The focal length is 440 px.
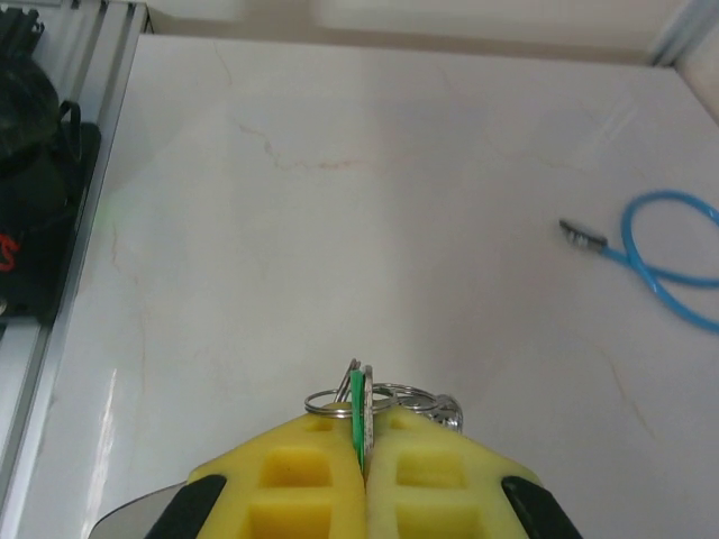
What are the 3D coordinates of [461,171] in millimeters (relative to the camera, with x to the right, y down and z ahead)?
(105, -99, 445)

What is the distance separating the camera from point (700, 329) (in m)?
0.383

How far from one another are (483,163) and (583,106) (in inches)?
7.48

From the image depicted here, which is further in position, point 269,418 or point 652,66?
point 652,66

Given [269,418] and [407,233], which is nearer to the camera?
[269,418]

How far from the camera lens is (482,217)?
41.7cm

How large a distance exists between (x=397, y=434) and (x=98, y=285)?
322 millimetres

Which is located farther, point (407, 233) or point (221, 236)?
point (407, 233)

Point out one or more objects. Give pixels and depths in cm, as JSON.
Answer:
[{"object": "green key", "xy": [360, 407], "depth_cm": 8.0}]

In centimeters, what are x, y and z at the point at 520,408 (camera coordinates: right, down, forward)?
(12.0, 10.2, 32.3)

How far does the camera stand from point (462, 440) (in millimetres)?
74

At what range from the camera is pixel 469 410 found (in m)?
0.317

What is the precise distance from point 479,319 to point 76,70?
1.520 feet

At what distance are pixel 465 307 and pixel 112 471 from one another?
0.895 feet

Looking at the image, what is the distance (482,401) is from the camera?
0.322m

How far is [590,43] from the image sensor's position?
0.622 m

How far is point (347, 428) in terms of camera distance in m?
0.079

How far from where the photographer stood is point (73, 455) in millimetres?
268
